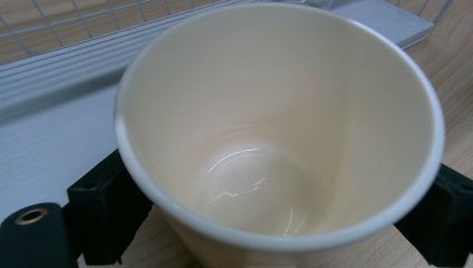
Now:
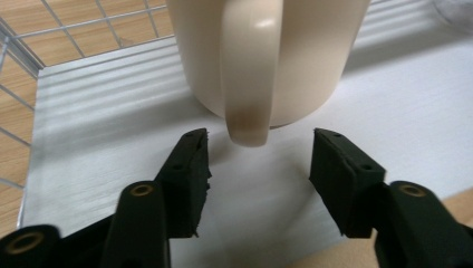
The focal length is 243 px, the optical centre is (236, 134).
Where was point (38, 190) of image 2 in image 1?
out of view
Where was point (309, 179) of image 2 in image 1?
hidden
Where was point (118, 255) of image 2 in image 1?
on the gripper
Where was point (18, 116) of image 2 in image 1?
out of view
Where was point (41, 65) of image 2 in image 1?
out of view
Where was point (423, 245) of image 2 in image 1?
on the gripper
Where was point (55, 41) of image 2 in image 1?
out of view
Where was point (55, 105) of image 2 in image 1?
out of view
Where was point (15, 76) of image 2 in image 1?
out of view
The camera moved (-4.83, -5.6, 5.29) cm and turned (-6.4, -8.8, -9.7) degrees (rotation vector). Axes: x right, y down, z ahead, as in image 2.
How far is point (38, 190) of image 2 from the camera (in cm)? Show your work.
In image 1: out of view, so can't triangulate
Estimated depth ~ 11.3 cm
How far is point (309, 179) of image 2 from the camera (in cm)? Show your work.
In image 1: hidden, so can't triangulate
Estimated depth ~ 11.2 cm
